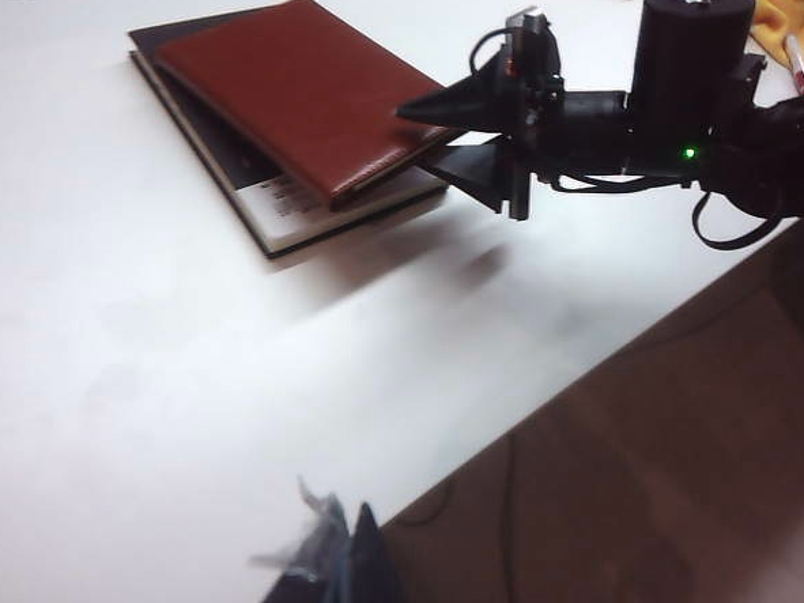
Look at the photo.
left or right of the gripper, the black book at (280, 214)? left
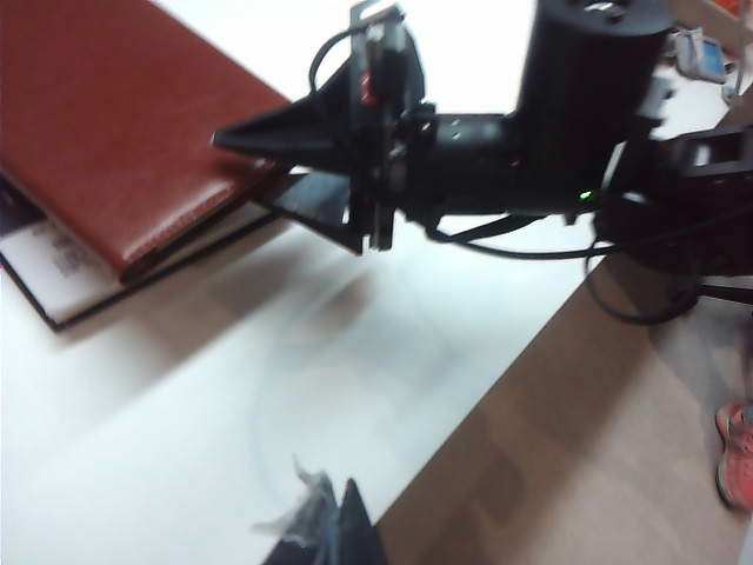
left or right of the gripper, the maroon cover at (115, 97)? left
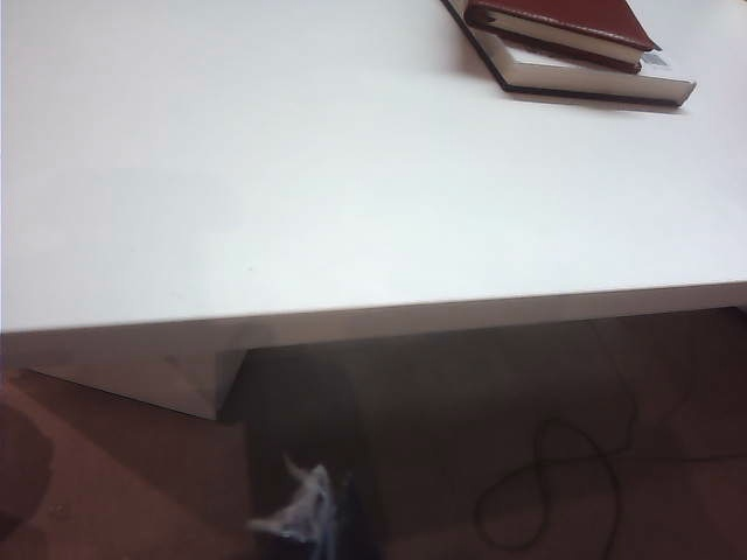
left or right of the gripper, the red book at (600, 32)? right
